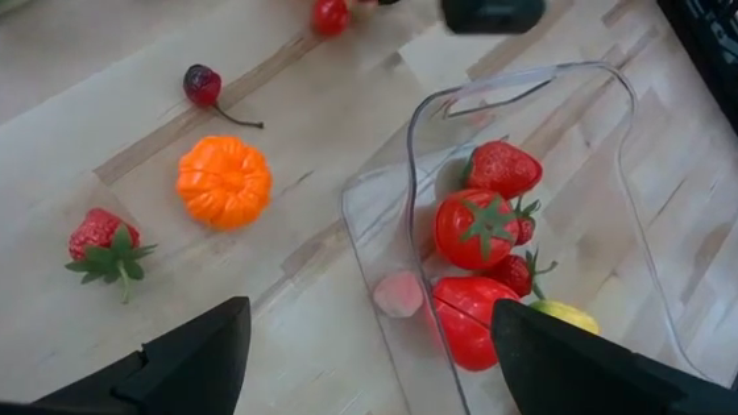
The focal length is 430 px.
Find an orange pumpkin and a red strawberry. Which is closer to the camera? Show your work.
Orange pumpkin: at (223, 185), depth ≈ 22.6 cm
Red strawberry: at (502, 171), depth ≈ 29.4 cm
Comparison: 22.6 < 29.4
Closer: orange pumpkin
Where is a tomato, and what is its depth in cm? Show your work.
Position in the image: (476, 223)
Edge pixels: (438, 210), (512, 247)
Apparent span = √((512 - 438)² + (247 - 210)²) = 83 px
Physical span ≈ 5.3 cm
Depth = focal length · physical span / apparent span = 430 · 5.3 / 83 = 27.5 cm
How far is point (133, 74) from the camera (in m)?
0.250
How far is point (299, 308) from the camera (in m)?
0.271
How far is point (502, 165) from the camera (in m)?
0.294
